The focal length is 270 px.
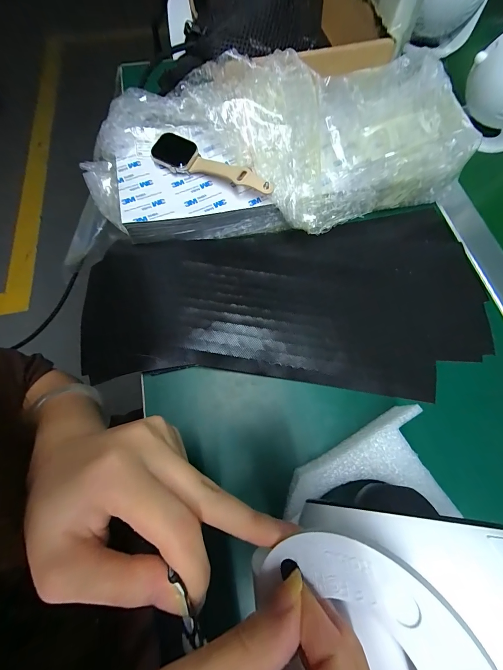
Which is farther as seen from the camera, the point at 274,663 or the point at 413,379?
the point at 413,379

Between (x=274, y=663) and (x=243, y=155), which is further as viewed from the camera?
(x=243, y=155)

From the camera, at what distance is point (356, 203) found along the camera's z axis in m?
0.250

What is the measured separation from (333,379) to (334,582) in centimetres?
15.6

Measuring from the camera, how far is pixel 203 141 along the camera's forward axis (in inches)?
11.06

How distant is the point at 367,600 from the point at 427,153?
32.2 centimetres

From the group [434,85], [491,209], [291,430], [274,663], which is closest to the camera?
[274,663]

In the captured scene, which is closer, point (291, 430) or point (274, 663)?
point (274, 663)

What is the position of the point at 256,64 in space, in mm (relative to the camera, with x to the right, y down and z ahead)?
(4, -263, 252)

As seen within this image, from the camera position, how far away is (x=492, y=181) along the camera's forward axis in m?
0.667

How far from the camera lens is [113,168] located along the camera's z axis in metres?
0.278

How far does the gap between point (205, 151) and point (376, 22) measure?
0.863 feet

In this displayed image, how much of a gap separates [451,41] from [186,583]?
694 mm

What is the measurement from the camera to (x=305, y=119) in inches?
9.78

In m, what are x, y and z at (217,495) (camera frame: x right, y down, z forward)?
(-0.015, 0.071, 0.127)

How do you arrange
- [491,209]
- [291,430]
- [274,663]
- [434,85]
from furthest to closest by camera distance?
1. [491,209]
2. [434,85]
3. [291,430]
4. [274,663]

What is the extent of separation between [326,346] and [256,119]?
0.743ft

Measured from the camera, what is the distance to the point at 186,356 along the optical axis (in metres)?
0.243

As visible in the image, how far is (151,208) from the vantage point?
25.6cm

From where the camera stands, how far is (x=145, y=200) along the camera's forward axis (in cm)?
25.9

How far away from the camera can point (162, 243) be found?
0.927 feet

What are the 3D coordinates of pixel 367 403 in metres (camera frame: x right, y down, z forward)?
(0.100, 0.058, 0.241)

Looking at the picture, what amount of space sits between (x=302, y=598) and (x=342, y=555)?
0.80 inches
